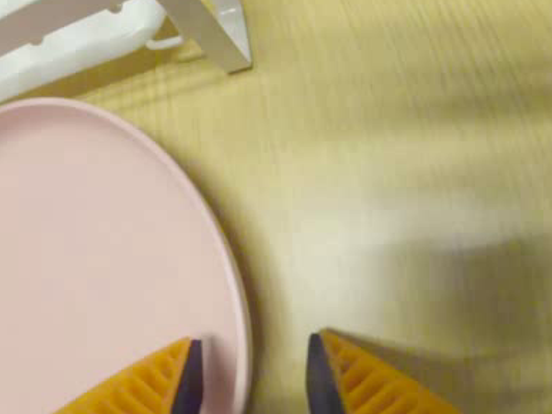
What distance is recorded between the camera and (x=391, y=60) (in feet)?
0.568

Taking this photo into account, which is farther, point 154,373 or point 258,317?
point 258,317

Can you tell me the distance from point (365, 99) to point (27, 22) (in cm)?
12.9

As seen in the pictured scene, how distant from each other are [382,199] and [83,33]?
0.166 metres

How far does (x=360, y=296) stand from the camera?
15.5 cm

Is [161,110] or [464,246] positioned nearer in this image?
[464,246]

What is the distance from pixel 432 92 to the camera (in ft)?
0.549

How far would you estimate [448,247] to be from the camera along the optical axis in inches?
6.03

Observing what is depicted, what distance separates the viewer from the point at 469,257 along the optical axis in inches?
5.93

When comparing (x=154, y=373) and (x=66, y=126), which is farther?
(x=66, y=126)

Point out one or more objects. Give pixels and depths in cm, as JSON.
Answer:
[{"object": "round wood-grain table", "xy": [475, 109], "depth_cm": 16.2}]

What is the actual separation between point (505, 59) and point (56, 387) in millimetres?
248

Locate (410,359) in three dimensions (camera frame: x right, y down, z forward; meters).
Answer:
(0.046, 0.060, 0.145)

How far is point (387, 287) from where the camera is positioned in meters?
0.154

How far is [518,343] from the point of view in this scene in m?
0.138

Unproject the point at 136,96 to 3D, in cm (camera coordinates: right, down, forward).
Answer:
(-6.3, -5.7, 19.6)

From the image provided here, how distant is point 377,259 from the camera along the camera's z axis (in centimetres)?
15.8

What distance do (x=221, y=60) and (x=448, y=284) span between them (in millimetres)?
129
